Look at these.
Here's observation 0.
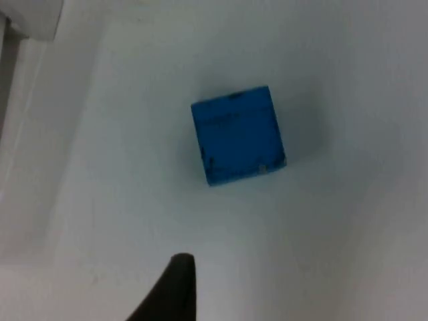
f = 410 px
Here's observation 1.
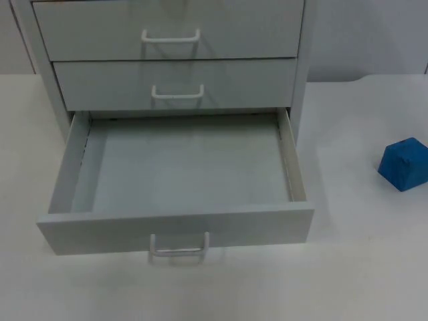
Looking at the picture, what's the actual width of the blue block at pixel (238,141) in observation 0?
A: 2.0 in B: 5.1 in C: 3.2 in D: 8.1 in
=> A: 2.0 in
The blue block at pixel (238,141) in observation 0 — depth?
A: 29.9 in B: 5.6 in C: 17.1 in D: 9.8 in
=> D: 9.8 in
